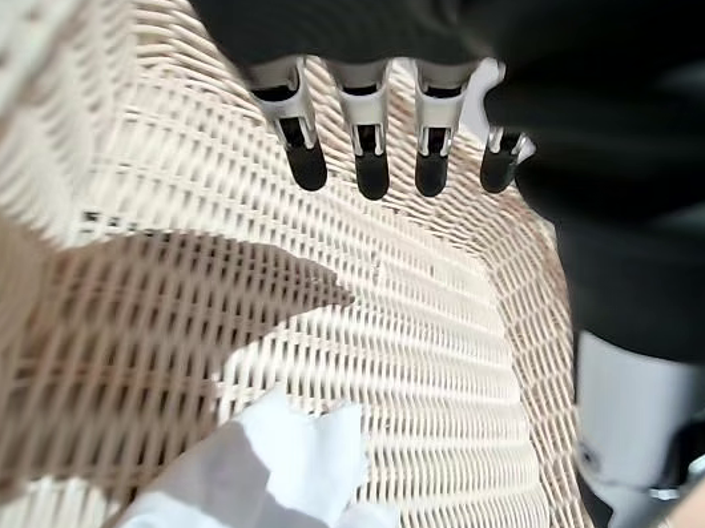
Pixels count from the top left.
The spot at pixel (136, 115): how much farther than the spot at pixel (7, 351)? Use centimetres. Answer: 7.4cm
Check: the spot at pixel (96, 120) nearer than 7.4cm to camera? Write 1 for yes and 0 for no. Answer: 0
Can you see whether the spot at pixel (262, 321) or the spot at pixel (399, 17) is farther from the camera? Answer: the spot at pixel (262, 321)
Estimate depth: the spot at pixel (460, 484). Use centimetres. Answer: 21.5cm
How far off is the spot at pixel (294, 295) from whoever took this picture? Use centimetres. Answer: 20.9cm
